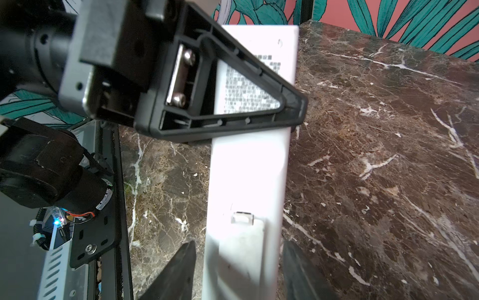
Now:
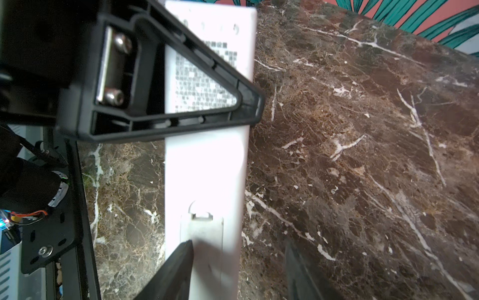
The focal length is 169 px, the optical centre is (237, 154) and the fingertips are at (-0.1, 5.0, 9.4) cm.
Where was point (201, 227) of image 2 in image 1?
[241, 232]
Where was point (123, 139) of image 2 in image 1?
[182, 135]
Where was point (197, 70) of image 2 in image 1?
[244, 79]
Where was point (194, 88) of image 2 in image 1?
[241, 95]
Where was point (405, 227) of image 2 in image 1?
[453, 256]
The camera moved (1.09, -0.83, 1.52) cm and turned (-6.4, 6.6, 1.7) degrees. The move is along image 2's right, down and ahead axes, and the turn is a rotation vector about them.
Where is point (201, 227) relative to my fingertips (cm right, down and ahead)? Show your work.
Match in image 1: (241, 232)
Lens distortion: small
With the camera's turn undone = (241, 232) rotated by (6.4, -6.6, -1.7) degrees = (224, 210)
Disparity in x = 224 - 201 = 23 px
Pixels from centre = 224 - 237 = -13 px
Depth = (focal length × move right - pixels from centre × move ahead) / disparity = (169 × 1.09 - (-13) × 1.52) / 23 = (184.21 - (-19.76)) / 23 = 203.97 / 23 = 8.9 cm
Right of the camera ≈ -1.9 cm
Down from the camera ≈ 3.6 cm
Offset = (right, down, depth) - fingertips = (-1.9, 3.6, 8.9) - (-0.1, 5.0, 9.4) = (-1.8, -1.4, -0.5) cm
Between the fingers? maybe
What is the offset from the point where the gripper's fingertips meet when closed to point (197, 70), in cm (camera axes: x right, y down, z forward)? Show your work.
Match in image 1: (244, 79)
Lens distortion: small
With the camera's turn undone = (244, 79) rotated by (6.4, -6.6, -1.7) degrees = (222, 55)
Disparity in x = 222 - 197 = 25 px
Pixels from centre = 222 - 237 = -15 px
Depth = (focal length × move right - pixels from centre × move ahead) / disparity = (169 × 1.09 - (-15) × 1.52) / 25 = (184.21 - (-22.8)) / 25 = 207.01 / 25 = 8.3 cm
Right of the camera ≈ -2.0 cm
Down from the camera ≈ -3.9 cm
Offset = (right, down, depth) - fingertips = (-2.0, -3.9, 8.3) - (-0.1, 5.0, 9.4) = (-1.9, -8.9, -1.1) cm
Between the fingers? no
